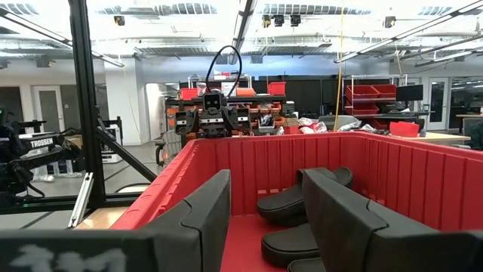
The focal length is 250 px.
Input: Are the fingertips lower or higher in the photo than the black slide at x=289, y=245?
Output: In the photo, the fingertips appear higher than the black slide at x=289, y=245.
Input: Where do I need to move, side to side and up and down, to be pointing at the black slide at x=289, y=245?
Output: Needs 7.0 cm right and 26.8 cm down to point at the black slide at x=289, y=245.
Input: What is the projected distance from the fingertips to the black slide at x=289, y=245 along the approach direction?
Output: 23.6 cm.
